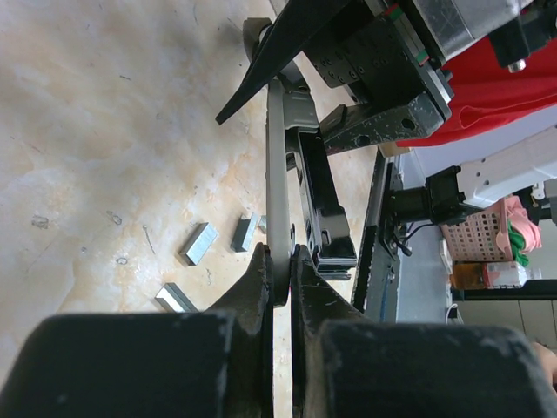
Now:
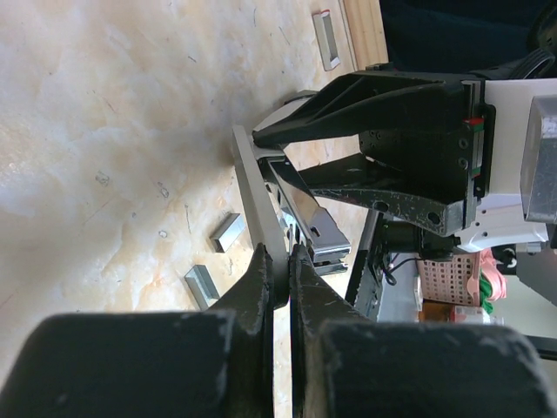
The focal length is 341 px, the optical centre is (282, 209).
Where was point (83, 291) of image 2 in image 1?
hidden
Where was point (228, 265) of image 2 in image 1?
[205, 275]
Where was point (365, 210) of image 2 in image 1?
[368, 185]
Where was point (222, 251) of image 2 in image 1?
[193, 264]
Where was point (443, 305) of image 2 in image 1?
[474, 264]
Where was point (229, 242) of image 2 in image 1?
[200, 254]
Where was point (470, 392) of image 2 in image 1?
on the gripper
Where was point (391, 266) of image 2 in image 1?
[406, 235]
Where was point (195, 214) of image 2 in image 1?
[157, 234]
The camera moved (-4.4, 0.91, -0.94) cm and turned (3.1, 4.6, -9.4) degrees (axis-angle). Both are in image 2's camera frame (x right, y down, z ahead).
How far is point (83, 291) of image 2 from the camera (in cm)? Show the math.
In image 1: hidden, so can't triangulate
Estimated depth ≈ 15.4 cm
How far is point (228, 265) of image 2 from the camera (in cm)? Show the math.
In image 1: (205, 275)
Lens distortion: small
Without the rotation = (205, 275) rotated by (-3.1, -4.6, 9.4) degrees = (163, 280)
Parallax in x = 163 - 228 = -65 px
Pixels from centre = 163 - 282 = -119 px
Depth = (focal length × move right - pixels from centre × move ahead) / parallax = (341 × (-4.4) - (-119) × (-0.94)) / (-65) = (-1500.4 - 111.86) / (-65) = -1612.26 / (-65) = 24.8 cm
